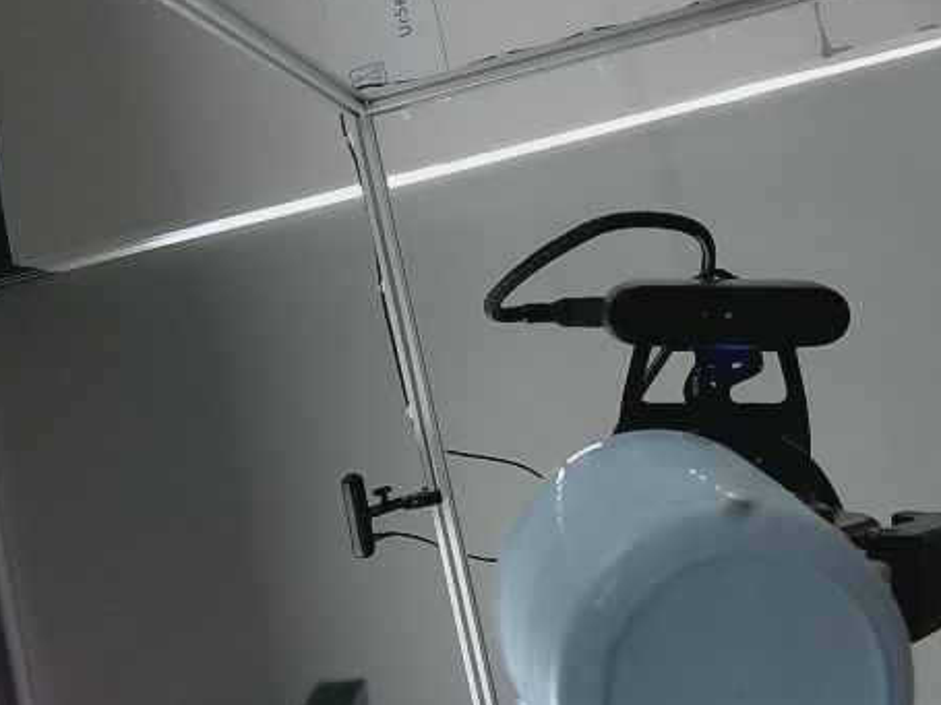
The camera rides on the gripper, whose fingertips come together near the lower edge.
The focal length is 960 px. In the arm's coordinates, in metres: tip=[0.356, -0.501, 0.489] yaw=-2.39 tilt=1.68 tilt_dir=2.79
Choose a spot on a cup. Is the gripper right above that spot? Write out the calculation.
Cup: pixel (708, 685)
Where the gripper would land: right of the picture
Gap right in the picture ≈ 0.020 m (measured parallel to the ground, though from here the point appears left of the landing spot)
Gap up in the picture ≈ -0.016 m
Picture right, in the arm's axes = (cos(yaw), sin(yaw)) = (cos(-2.39), sin(-2.39)) = (-0.731, -0.683)
Picture up, in the arm's axes = (-sin(yaw), cos(yaw)) = (0.683, -0.731)
Move = gap right × picture right + gap up × picture up = 0.020 × (-0.731, -0.683) + (-0.016) × (0.683, -0.731) = (-0.026, -0.002) m
New position = tip + move = (0.356, -0.501) + (-0.026, -0.002) = (0.330, -0.503) m
Length of the move = √((-0.026)² + (-0.002)²) = 0.026 m
Lined up (within 0.02 m)? 0.026 ≥ 0.02, so no
